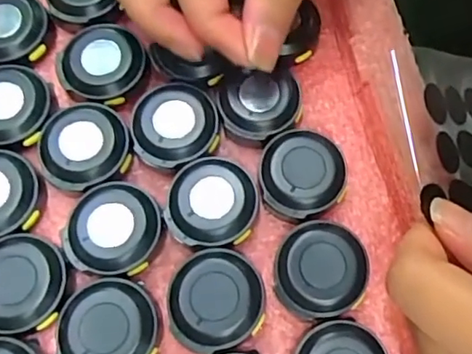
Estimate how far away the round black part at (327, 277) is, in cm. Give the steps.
Endpoints: (322, 221), (322, 320)
Actual size: about 3.1 cm
Size in pixels = 320 - 221 = 99 px
Focal length: about 560 px
Distance from the camera = focal length * actual size / size in pixels = 560 * 3.1 / 99 = 17.5 cm
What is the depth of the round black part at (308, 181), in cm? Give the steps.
Endpoints: (302, 130), (302, 221)
Actual size: about 3.1 cm
Size in pixels = 221 - 130 = 91 px
Distance from the camera = focal length * actual size / size in pixels = 560 * 3.1 / 91 = 19.1 cm
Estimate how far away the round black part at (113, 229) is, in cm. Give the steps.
Endpoints: (63, 231), (164, 231)
Actual size: about 3.2 cm
Size in pixels = 164 - 63 = 101 px
Distance from the camera = focal length * actual size / size in pixels = 560 * 3.2 / 101 = 17.7 cm
